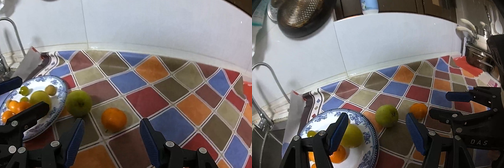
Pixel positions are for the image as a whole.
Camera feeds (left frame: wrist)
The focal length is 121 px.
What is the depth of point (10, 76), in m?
0.42
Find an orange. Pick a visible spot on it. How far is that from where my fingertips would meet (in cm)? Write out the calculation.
Where the fingertips would meet: at (113, 121), depth ~ 12.9 cm
Orange: at (114, 119), depth ~ 17.7 cm
Ahead = object depth - fingertip depth = 17.7 - 12.9 = 4.8 cm
Right of the fingertips ~ 0.2 cm
Down from the fingertips ~ 1.1 cm
Distance = sqrt(ahead**2 + right**2 + down**2) = sqrt(4.8**2 + 0.2**2 + 1.1**2) = 4.9 cm
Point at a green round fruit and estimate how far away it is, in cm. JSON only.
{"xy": [79, 103], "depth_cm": 20.0}
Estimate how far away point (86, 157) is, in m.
0.16
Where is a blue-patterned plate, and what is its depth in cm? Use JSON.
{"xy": [60, 83], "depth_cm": 29.0}
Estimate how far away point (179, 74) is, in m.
0.29
